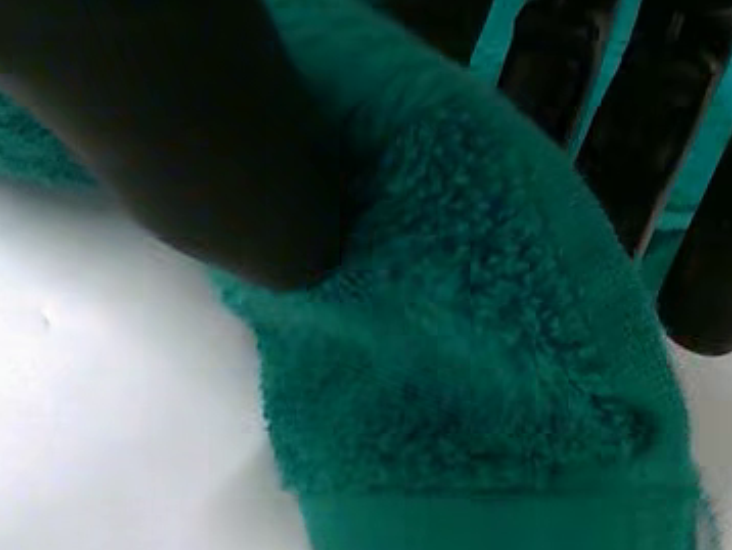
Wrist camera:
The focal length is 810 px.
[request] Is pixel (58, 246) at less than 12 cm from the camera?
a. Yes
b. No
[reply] b. No
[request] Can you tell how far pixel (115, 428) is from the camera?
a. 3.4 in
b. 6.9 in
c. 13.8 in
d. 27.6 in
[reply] b. 6.9 in
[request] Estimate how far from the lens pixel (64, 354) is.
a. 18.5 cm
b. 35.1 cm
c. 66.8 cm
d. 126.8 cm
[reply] a. 18.5 cm
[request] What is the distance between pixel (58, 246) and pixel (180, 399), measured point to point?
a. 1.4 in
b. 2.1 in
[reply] b. 2.1 in
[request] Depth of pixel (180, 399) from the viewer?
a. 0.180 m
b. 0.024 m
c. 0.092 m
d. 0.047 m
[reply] a. 0.180 m
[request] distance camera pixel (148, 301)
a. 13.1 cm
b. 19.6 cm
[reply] b. 19.6 cm
